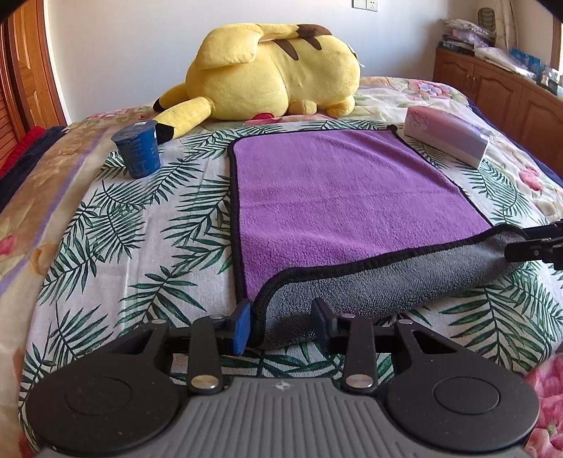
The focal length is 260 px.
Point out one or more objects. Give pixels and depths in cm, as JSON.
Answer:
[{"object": "tissue pack", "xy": [447, 139], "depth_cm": 34.7}, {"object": "purple towel", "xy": [345, 197], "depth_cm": 25.7}, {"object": "grey underside", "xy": [380, 285], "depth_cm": 17.0}, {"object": "leaf-print bedspread", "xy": [141, 247], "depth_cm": 21.9}, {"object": "yellow plush toy", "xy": [271, 70], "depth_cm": 43.4}, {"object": "blue cup", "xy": [137, 148], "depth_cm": 27.8}]

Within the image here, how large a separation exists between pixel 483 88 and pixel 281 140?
4.853 ft

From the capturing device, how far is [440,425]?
0.039 meters

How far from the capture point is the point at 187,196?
27.3 cm

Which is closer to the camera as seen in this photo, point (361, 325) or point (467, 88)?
point (361, 325)

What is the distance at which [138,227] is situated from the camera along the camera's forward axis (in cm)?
23.7

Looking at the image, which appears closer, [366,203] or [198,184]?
[366,203]

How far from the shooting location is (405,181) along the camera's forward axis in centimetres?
28.2

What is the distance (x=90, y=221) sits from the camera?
246mm

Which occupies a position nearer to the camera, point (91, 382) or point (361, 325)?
point (91, 382)

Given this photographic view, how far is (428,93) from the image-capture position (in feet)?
2.295

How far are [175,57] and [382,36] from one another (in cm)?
122.8

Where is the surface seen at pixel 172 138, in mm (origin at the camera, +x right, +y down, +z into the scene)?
(-190, -180, 393)

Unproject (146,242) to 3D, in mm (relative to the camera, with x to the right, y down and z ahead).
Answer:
(-129, -1, 223)

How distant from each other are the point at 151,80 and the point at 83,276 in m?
1.456

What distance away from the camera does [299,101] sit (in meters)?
0.486

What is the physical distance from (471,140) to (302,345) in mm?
401

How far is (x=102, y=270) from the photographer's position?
0.199 m
